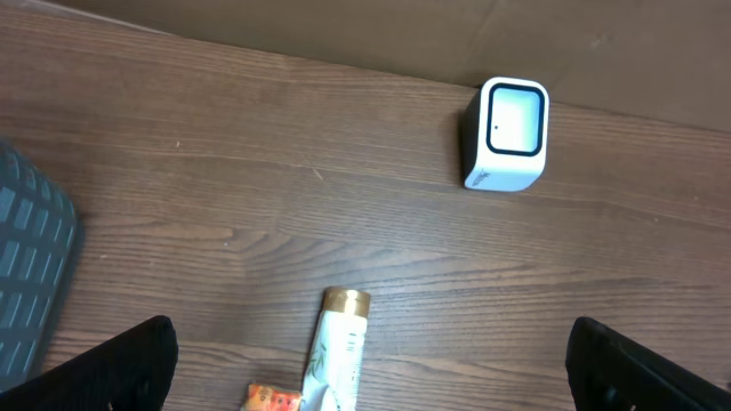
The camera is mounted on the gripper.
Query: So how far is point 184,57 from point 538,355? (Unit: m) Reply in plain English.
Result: I get 0.586 meters.
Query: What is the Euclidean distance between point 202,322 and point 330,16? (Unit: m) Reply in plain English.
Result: That's roughly 0.389 meters.
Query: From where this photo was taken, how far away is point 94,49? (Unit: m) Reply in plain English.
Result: It's 0.473 meters away.
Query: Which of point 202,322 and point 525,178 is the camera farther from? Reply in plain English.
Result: Probably point 525,178.
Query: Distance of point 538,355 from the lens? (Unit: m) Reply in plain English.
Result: Depth: 0.439 meters.
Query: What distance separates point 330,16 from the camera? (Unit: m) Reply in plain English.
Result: It's about 0.460 meters away.
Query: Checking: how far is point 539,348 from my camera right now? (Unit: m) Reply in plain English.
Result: Close to 0.442 meters.
